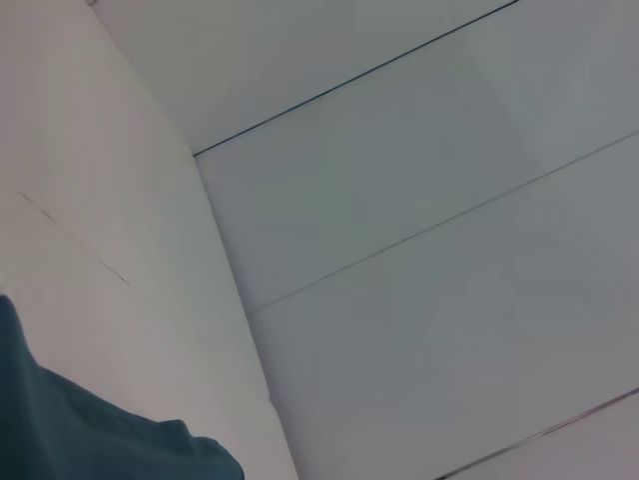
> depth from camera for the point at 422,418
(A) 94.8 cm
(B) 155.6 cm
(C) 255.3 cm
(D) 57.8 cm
A
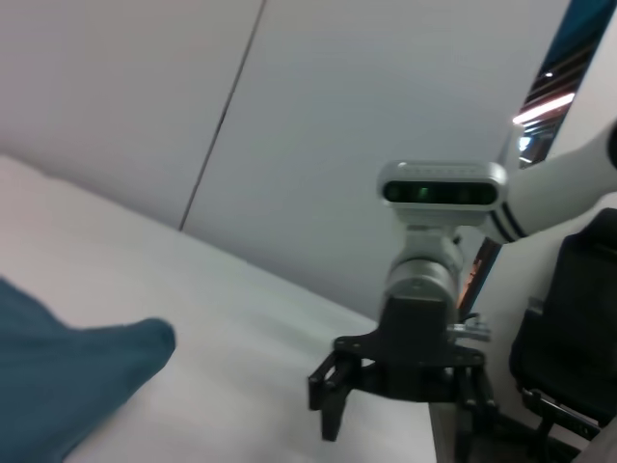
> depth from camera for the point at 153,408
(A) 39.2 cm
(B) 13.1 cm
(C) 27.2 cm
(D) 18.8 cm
A
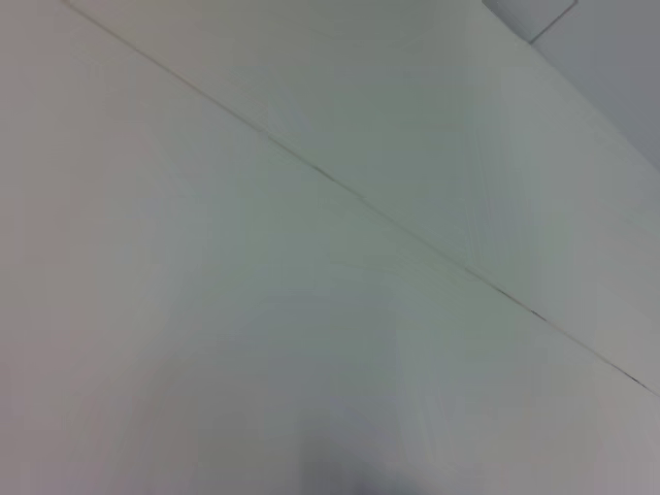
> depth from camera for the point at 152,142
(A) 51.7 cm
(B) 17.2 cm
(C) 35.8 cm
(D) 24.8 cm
D
